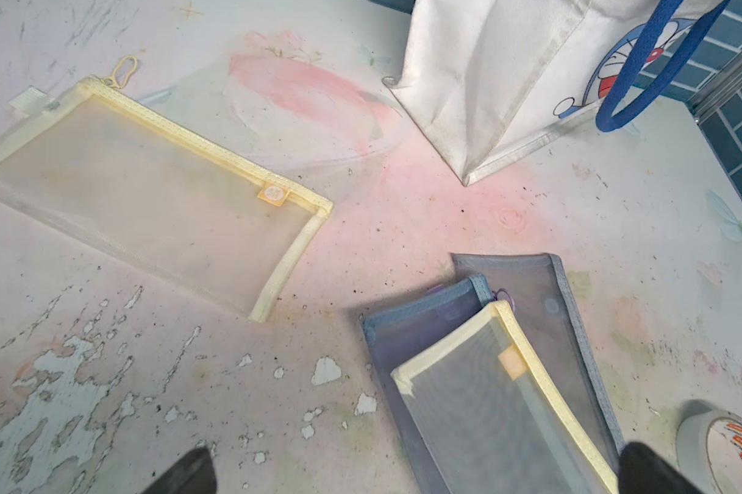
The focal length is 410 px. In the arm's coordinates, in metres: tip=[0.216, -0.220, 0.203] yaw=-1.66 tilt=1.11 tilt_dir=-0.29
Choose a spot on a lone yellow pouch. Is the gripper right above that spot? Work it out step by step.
Lone yellow pouch: pixel (141, 188)
Where the gripper would land: (290, 493)
Error right in the picture ~ -0.139 m
Error up in the picture ~ 0.178 m
Picture right, in the arm's axes = (cos(yaw), sin(yaw)) = (cos(-1.66), sin(-1.66)) = (-0.089, -0.996)
Picture up, in the arm's axes = (-sin(yaw), cos(yaw)) = (0.996, -0.089)
Move = error right * picture right + error up * picture up = -0.139 * (-0.089, -0.996) + 0.178 * (0.996, -0.089) = (0.190, 0.123) m
Target = tip + move = (0.216, -0.220) + (0.190, 0.123) = (0.406, -0.097) m
Distance to move = sqrt(0.190**2 + 0.123**2) = 0.226 m
Lined up (within 0.02 m)? 0.226 >= 0.02, so no
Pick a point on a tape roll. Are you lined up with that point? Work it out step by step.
Tape roll: pixel (693, 436)
Where the gripper would land: (290, 493)
Error right in the picture ~ 0.328 m
Error up in the picture ~ 0.042 m
Picture right, in the arm's axes = (cos(yaw), sin(yaw)) = (cos(-1.66), sin(-1.66)) = (-0.089, -0.996)
Picture up, in the arm's axes = (-sin(yaw), cos(yaw)) = (0.996, -0.089)
Move = error right * picture right + error up * picture up = 0.328 * (-0.089, -0.996) + 0.042 * (0.996, -0.089) = (0.013, -0.330) m
Target = tip + move = (0.216, -0.220) + (0.013, -0.330) = (0.229, -0.550) m
Distance to move = sqrt(0.013**2 + (-0.330)**2) = 0.330 m
Lined up (within 0.02 m)? 0.330 >= 0.02, so no
